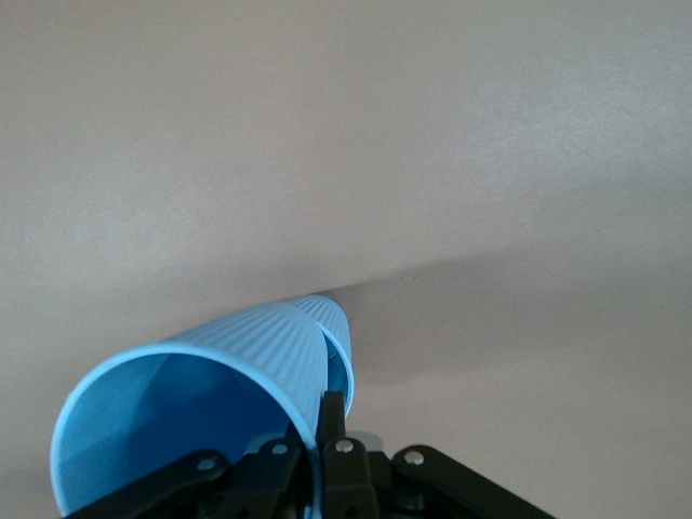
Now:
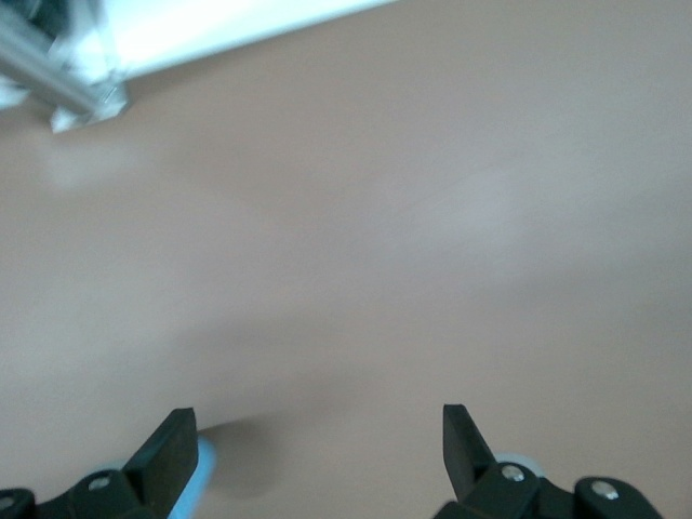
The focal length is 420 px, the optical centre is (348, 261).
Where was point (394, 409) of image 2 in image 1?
[625, 286]
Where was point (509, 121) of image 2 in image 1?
out of view
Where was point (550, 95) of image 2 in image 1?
out of view
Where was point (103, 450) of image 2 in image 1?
[191, 307]
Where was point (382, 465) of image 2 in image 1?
[592, 366]
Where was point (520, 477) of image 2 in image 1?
on the gripper
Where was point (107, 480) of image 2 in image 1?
on the gripper
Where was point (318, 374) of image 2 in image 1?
[515, 225]
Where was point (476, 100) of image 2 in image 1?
out of view
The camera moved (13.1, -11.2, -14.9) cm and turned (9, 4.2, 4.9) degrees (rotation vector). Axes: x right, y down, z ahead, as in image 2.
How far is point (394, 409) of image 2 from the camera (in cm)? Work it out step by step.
In image 1: (625, 286)
Lens distortion: small
Without the rotation = (625, 286) rotated by (-9, -4.2, -4.9) degrees = (591, 329)
Shift in x = 591 - 394 = 197 px
Pixels from centre = 591 - 348 = 243 px
Depth = (focal length * move right - pixels from centre * move ahead) / shift = (420 * 13.1 - 243 * (-14.9)) / 197 = (5502 - (-3620.7)) / 197 = 9122.7 / 197 = 46.3 cm
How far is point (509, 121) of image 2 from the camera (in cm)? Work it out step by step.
In image 1: out of view, so can't triangulate
Estimated depth ~ 45.7 cm
